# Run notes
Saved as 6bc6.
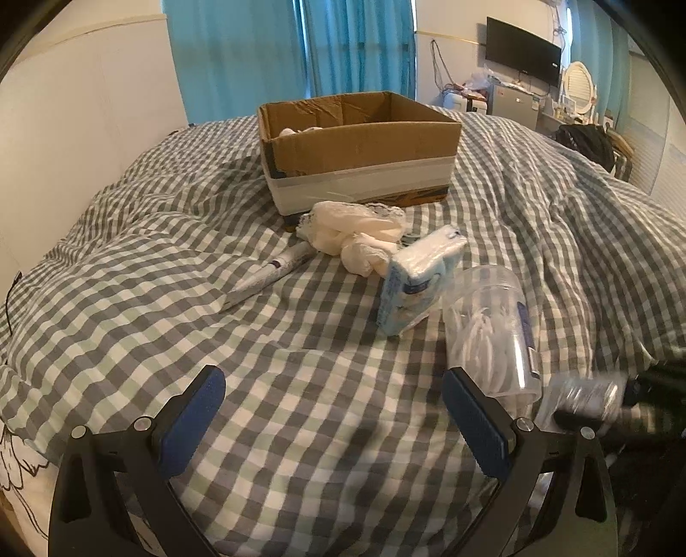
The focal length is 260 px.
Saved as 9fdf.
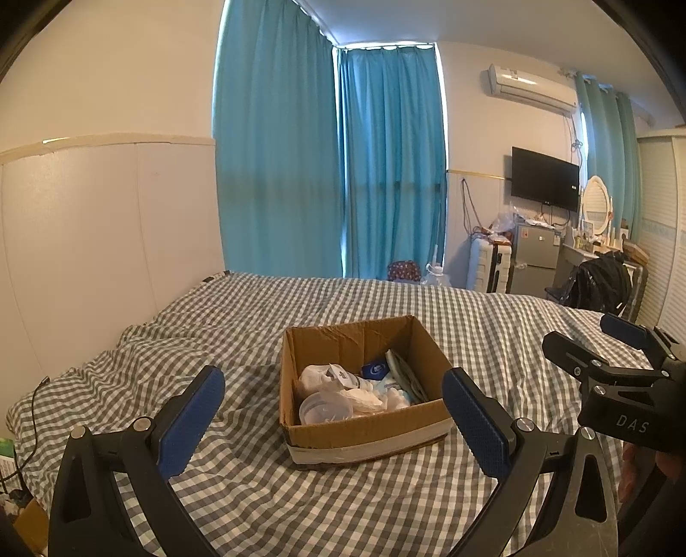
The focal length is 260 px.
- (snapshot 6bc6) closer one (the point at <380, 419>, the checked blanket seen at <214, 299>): the point at <380, 419>
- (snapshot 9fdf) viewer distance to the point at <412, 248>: 93 inches
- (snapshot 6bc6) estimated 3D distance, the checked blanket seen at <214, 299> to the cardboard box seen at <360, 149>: 7 inches
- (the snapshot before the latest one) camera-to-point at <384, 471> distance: 4 inches
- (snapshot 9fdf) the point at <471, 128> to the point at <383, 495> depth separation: 57 inches
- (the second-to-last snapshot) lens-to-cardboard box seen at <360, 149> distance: 9 inches
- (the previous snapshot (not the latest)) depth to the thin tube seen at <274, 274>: 8 inches
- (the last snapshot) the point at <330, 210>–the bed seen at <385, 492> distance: 80 inches
